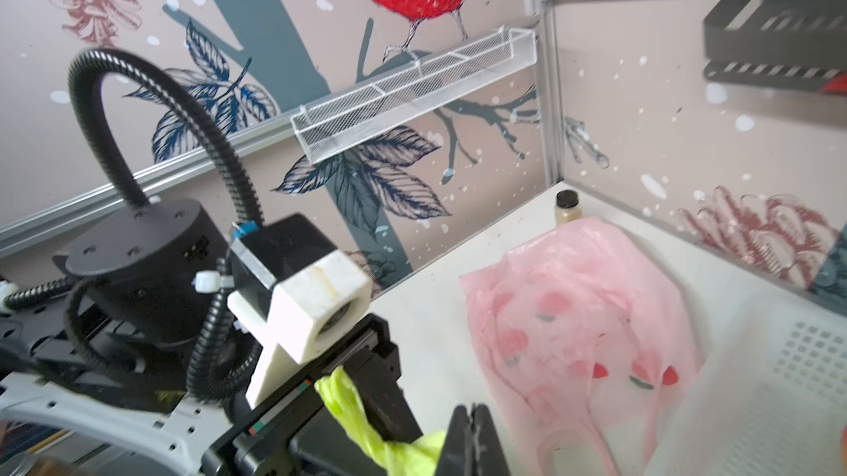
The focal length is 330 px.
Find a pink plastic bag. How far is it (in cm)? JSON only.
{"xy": [585, 347], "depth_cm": 52.0}
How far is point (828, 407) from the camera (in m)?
0.38
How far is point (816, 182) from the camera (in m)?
0.47
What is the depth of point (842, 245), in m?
0.47
